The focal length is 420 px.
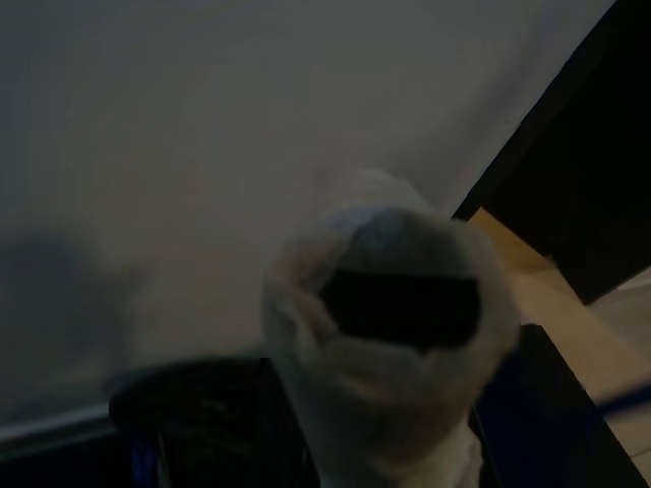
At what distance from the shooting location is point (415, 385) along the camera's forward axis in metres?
0.063

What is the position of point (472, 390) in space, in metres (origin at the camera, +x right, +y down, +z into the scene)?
(0.024, 0.024, 0.068)

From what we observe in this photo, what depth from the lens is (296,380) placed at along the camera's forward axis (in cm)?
6.8

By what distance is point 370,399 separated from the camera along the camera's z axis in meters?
0.062

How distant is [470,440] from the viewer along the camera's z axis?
0.262 ft

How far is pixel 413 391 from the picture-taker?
0.207ft

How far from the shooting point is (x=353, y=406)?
63 millimetres

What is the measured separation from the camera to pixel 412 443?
0.213 feet

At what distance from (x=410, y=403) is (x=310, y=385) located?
0.051 ft

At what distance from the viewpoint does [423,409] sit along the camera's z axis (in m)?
0.063

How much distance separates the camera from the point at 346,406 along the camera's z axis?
0.064 m

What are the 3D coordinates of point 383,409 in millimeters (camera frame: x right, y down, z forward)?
(8, 25, 62)

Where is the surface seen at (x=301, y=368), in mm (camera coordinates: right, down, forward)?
(-4, 20, 67)
